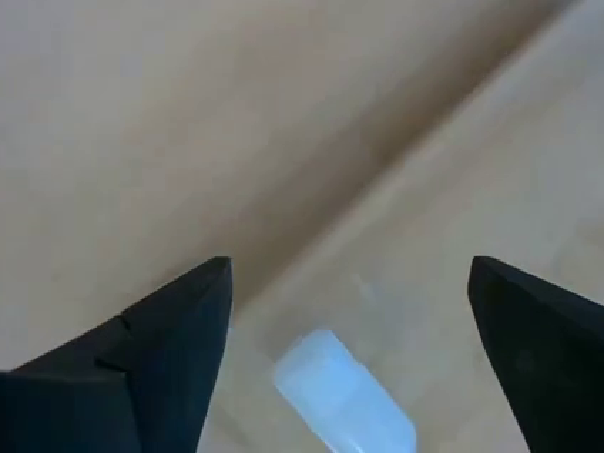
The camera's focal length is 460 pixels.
<question>How far does the hand have to reach forward to get level with the white bottle?</question>
<answer>51mm.</answer>
<question>In the tool frame, what's the up-or-down component of the offset to the white bottle from the tool axis?</question>
<answer>Down: 89mm.</answer>
